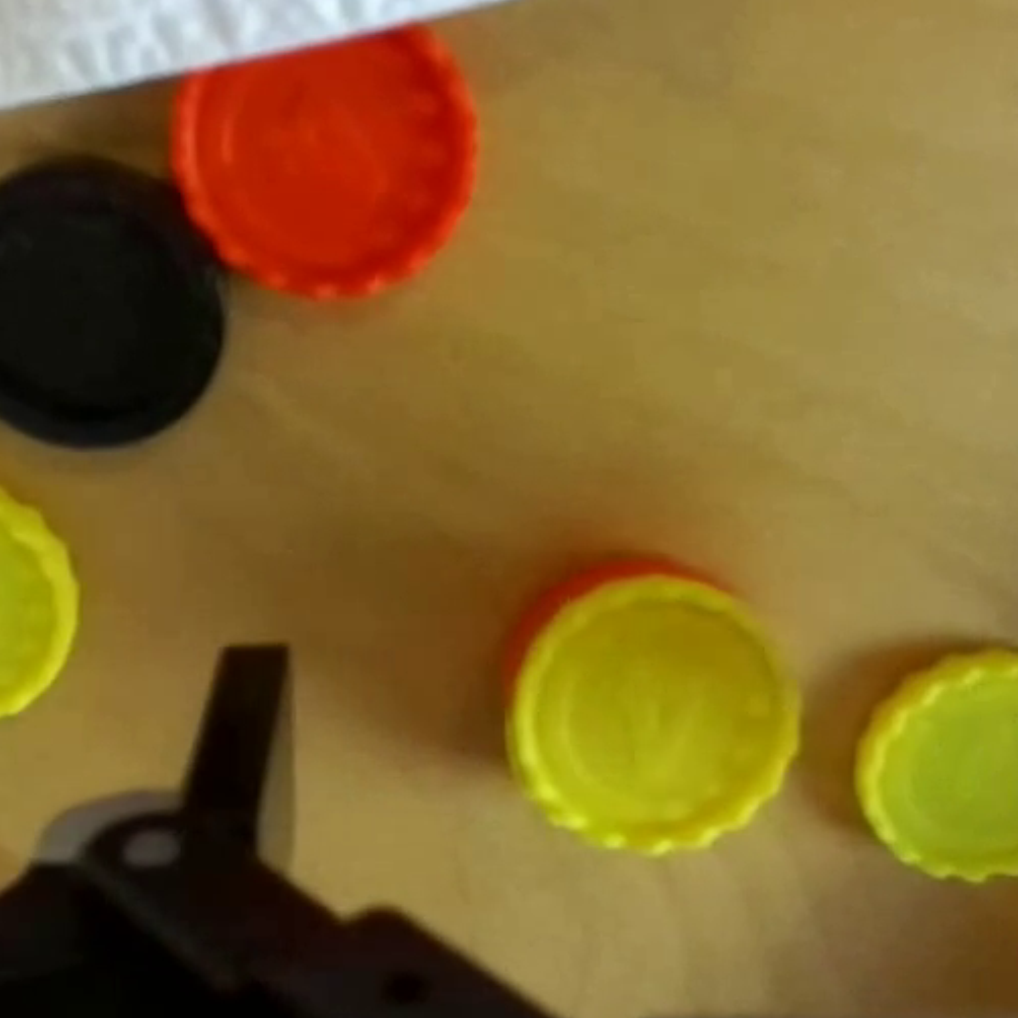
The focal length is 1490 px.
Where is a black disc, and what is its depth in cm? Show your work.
Pixel: (78, 295)
Opposite edges: (79, 159), (79, 447)
Apparent size = 447 − 159 = 288 px
Real size ≈ 3.1 cm
Distance = focal length × real size / apparent size = 1490 × 3.1 / 288 = 16.0 cm
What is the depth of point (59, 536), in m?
0.18
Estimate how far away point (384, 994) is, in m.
0.09
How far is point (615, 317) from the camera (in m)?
0.17
